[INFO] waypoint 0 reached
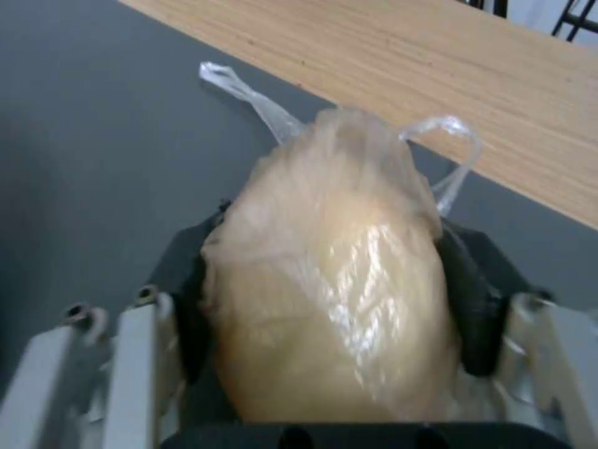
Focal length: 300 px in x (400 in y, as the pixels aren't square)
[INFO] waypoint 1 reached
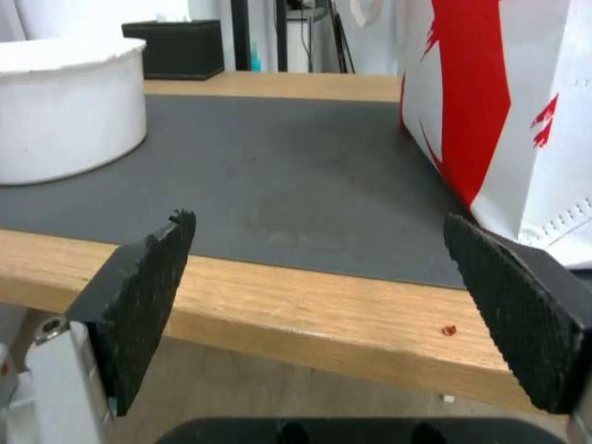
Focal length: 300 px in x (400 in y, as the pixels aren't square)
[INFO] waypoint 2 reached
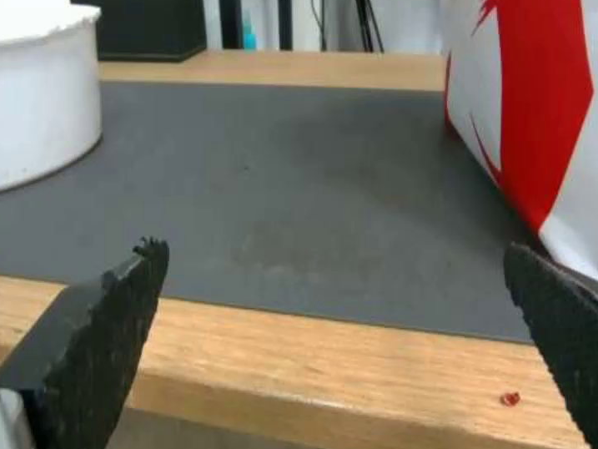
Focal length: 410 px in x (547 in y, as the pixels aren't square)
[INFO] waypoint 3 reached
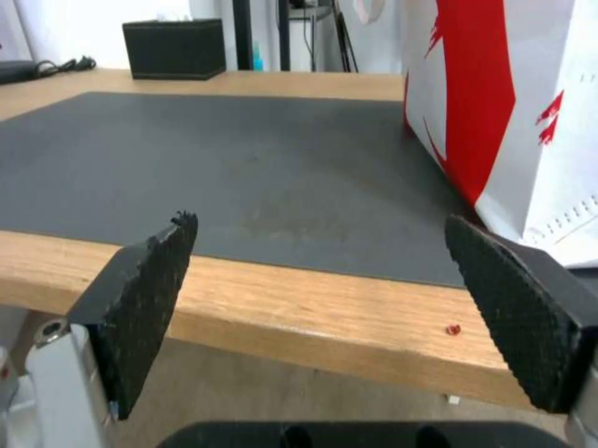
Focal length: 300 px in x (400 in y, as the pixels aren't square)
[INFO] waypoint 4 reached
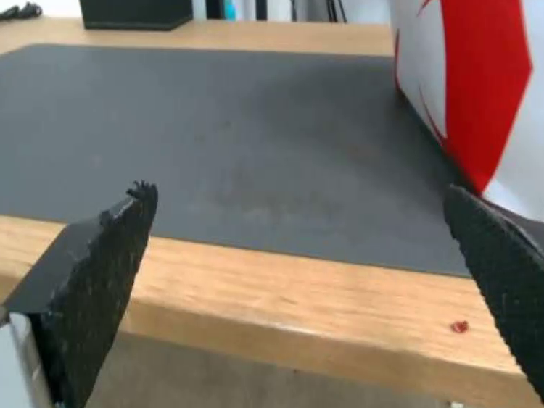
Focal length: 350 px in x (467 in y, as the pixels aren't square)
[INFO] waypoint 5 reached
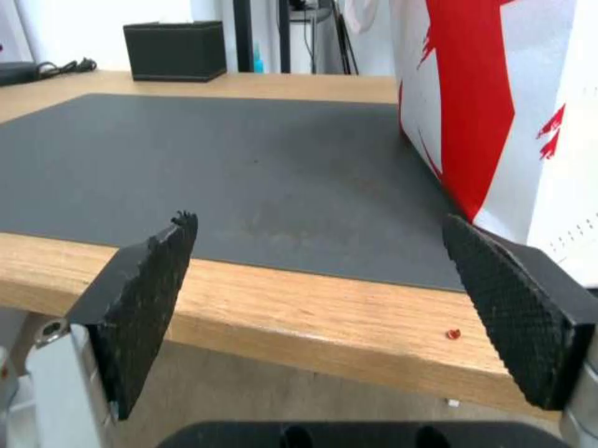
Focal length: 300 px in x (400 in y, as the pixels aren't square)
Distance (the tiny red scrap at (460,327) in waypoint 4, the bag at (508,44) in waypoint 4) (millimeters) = 128
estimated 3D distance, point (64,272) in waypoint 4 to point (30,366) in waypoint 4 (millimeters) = 17
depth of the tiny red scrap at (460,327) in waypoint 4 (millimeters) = 203
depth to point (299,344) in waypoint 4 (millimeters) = 208
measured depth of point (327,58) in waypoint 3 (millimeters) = 2809
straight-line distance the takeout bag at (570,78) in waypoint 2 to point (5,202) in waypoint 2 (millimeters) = 438
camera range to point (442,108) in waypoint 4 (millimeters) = 277
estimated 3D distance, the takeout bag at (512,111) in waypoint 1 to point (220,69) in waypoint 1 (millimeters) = 738
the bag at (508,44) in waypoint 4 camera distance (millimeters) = 202
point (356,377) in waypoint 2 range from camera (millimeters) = 214
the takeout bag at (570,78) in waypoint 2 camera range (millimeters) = 212
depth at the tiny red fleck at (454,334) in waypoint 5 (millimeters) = 205
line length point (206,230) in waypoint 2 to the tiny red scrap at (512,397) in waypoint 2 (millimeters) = 228
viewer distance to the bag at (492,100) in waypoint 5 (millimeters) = 208
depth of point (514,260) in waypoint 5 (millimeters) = 92
